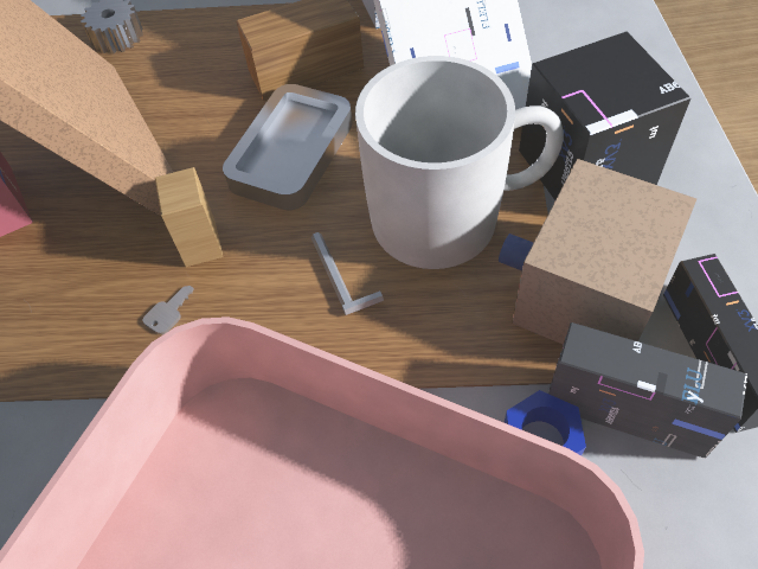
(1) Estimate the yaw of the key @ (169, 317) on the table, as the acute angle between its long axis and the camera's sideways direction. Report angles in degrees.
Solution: 54°
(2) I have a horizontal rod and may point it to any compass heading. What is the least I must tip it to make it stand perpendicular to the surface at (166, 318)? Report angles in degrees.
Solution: 89°
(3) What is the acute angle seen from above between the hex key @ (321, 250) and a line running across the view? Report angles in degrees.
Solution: 68°
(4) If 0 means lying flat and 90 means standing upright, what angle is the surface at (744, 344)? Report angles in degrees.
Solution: 0°
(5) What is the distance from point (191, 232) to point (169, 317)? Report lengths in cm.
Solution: 5 cm
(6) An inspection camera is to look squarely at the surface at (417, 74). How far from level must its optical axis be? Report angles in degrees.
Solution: 0°
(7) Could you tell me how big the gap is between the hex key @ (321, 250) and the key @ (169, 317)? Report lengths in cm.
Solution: 8 cm
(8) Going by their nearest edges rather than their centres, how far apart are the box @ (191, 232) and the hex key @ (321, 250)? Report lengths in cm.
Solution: 6 cm
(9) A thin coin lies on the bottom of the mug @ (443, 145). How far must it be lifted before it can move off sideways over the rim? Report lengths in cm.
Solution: 9 cm
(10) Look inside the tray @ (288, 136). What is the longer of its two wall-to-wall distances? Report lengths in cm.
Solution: 8 cm
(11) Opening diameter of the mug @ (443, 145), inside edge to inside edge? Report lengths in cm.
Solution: 8 cm
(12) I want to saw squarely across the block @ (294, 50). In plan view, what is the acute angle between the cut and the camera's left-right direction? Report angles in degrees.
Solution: 72°
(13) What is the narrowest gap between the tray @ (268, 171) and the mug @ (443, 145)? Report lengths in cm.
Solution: 4 cm
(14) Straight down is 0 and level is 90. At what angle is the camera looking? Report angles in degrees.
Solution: 33°
